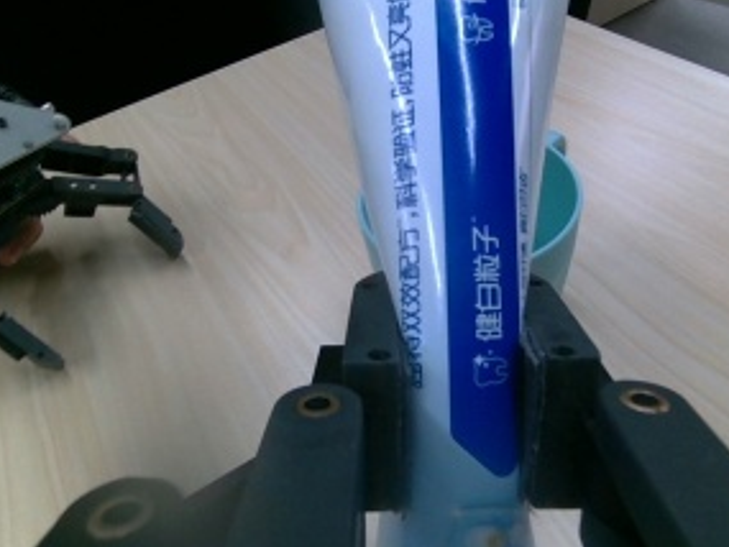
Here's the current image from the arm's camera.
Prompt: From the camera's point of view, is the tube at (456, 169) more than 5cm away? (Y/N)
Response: Y

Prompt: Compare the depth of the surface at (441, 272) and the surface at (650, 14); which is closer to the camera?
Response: the surface at (441, 272)

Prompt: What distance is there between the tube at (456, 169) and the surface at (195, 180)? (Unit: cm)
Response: 38.5cm

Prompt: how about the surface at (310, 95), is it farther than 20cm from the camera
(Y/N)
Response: Y

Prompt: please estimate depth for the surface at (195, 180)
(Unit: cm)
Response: 43.5cm

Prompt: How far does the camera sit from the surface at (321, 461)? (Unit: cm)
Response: 6.1cm

